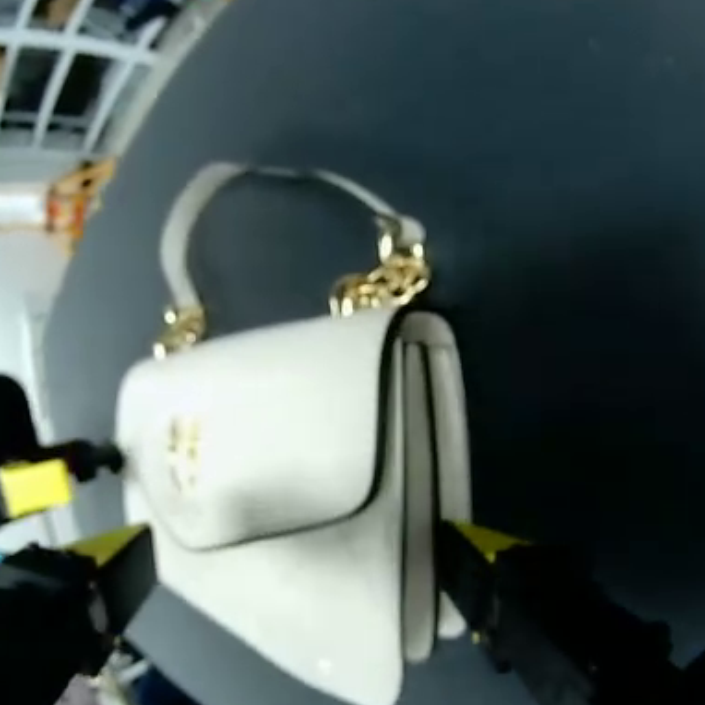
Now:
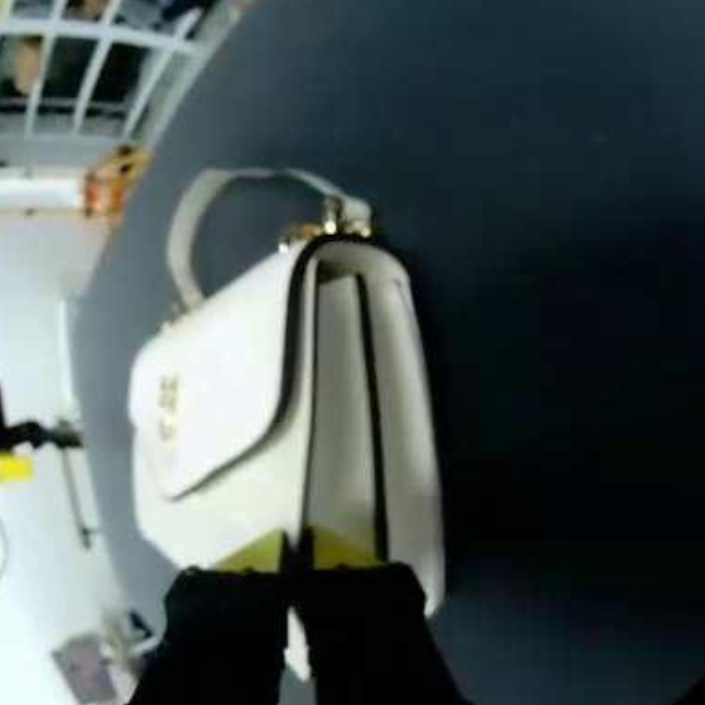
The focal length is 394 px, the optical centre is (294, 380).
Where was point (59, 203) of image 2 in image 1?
[22, 220]
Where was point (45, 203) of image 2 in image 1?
[7, 220]
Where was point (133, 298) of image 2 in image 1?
[118, 282]
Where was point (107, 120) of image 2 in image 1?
[68, 134]
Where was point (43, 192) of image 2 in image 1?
[5, 208]
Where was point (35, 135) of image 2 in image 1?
out of view
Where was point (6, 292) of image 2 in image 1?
out of view
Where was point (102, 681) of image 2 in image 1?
out of view
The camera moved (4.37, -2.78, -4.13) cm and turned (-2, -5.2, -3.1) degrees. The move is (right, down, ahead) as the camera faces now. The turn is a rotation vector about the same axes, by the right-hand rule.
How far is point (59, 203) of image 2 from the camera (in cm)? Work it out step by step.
Same point in image 1: (22, 220)
Lens distortion: too large to triangulate
Depth by eye: about 257.2 cm
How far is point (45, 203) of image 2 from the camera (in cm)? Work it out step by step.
Same point in image 1: (7, 220)
Lens distortion: too large to triangulate
Depth by eye: about 248.8 cm
